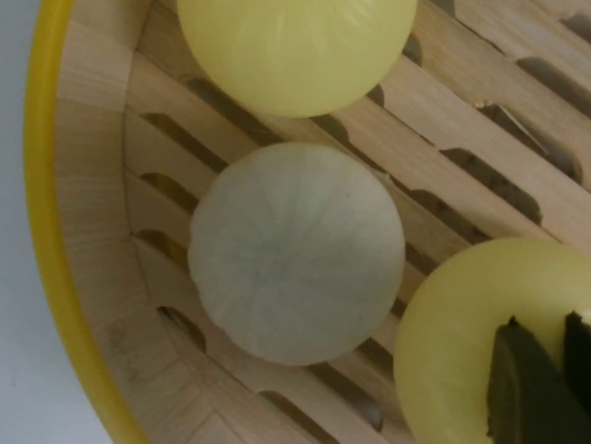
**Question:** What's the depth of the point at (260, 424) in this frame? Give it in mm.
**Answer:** It's roughly 166 mm from the lens.

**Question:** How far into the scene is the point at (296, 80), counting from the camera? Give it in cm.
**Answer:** It's about 13.4 cm away.

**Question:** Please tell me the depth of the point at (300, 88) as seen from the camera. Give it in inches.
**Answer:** 5.3 in, roughly.

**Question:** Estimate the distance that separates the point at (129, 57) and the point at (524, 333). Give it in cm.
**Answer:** Somewhere around 12.6 cm.

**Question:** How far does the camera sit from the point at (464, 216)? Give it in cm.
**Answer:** Close to 14.9 cm.

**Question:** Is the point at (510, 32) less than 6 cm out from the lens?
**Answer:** no

